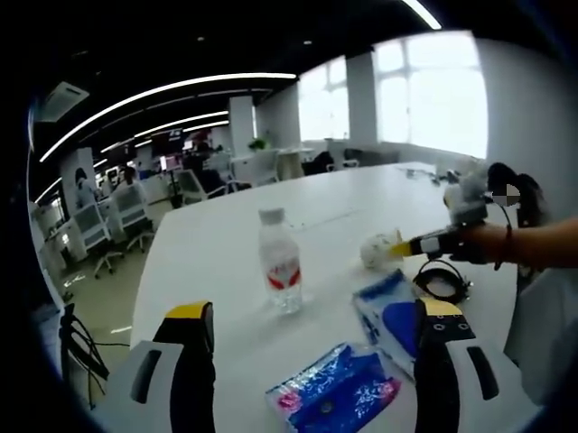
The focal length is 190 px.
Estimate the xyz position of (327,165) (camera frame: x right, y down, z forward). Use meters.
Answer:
(0.262, -0.775, 2.538)

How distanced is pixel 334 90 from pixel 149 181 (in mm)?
4335

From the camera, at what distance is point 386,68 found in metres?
1.969

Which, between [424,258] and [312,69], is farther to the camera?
[312,69]

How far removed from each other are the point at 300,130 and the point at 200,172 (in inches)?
125.65

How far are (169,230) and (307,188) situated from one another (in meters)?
0.675

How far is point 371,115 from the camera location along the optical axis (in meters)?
2.535

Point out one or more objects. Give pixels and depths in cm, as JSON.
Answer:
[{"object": "cup", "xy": [376, 252], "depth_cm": 34.7}]

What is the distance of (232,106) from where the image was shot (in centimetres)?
438.0

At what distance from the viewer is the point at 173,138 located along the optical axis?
231.7 centimetres

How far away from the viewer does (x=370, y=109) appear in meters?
2.507

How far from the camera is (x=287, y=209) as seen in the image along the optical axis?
707mm

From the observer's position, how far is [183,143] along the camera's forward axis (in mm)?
2507

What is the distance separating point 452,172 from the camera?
0.968 meters

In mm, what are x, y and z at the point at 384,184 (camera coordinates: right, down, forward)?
(408, -203, 962)

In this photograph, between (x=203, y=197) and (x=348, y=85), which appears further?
(x=348, y=85)

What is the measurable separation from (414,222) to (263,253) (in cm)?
50.4

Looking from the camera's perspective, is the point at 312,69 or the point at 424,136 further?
the point at 312,69
